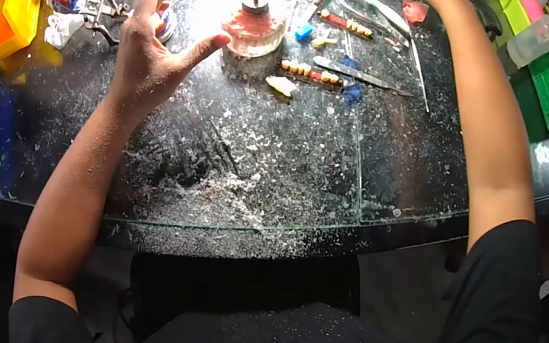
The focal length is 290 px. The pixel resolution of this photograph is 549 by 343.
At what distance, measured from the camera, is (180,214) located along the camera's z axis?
29.1cm

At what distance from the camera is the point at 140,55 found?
0.696 ft

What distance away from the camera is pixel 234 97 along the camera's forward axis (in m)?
0.32

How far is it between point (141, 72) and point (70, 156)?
0.354ft

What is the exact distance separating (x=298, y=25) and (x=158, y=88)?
203 mm

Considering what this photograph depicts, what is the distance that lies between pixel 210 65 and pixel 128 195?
0.570 feet

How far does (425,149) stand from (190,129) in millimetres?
287

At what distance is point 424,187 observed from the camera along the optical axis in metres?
0.33

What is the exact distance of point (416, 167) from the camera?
334 mm

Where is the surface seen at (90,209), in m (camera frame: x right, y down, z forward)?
(-0.177, 0.042, 0.240)

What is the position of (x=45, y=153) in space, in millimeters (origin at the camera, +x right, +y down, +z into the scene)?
(-279, -14, 275)

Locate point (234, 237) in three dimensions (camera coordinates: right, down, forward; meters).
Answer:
(-0.041, 0.070, 0.298)

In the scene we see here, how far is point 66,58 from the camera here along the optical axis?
0.29 meters

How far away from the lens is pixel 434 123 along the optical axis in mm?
345

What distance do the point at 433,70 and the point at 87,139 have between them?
0.44 meters

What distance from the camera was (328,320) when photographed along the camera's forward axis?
0.993 ft

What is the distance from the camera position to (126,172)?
28.9 cm
